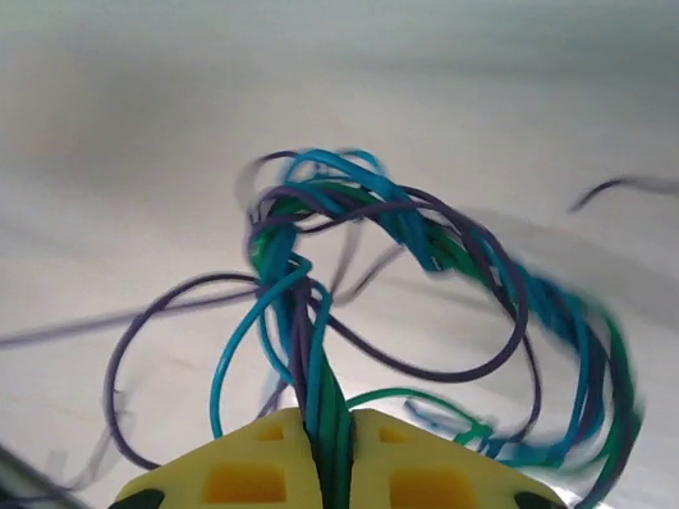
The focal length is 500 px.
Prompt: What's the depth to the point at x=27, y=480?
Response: Estimated at 355 millimetres.

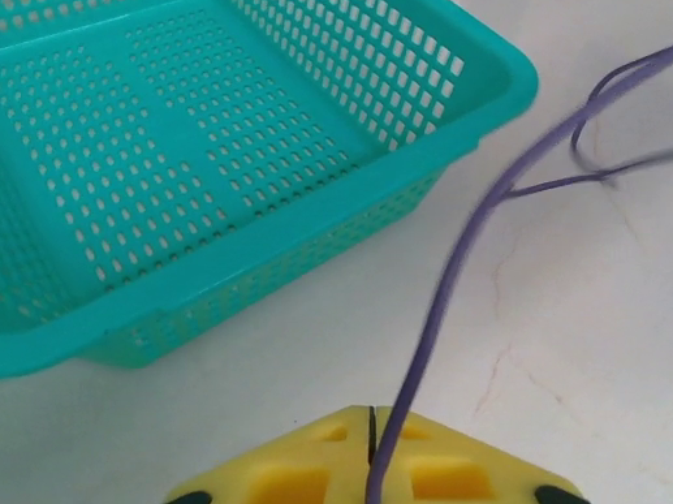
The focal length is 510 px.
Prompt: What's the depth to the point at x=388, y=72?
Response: Estimated at 301 millimetres.

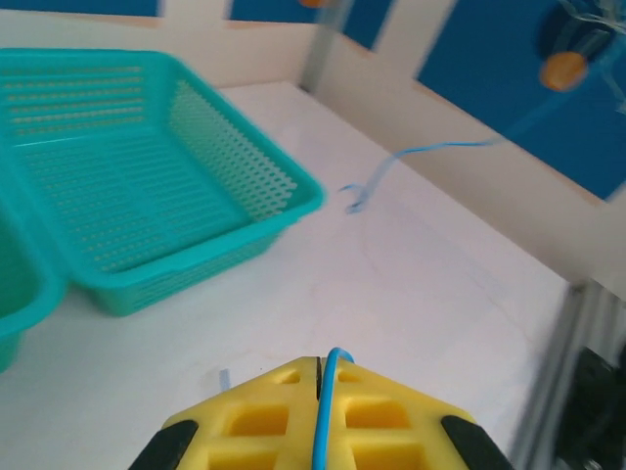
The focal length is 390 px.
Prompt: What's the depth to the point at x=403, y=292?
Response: Estimated at 508 millimetres.

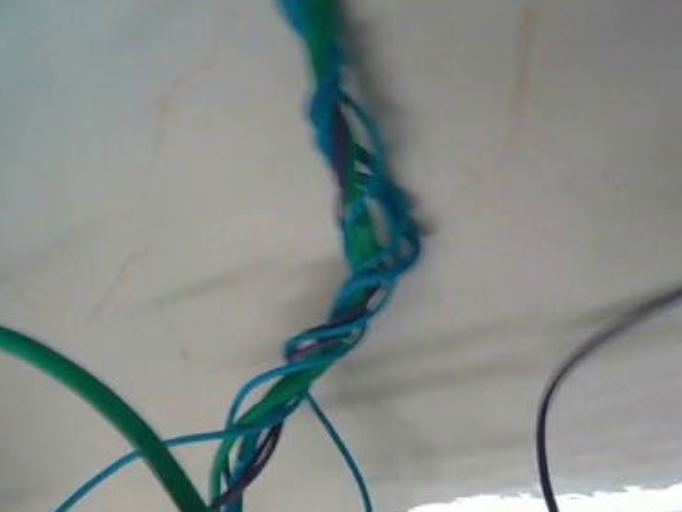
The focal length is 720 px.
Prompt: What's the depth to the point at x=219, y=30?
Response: Estimated at 191 millimetres.

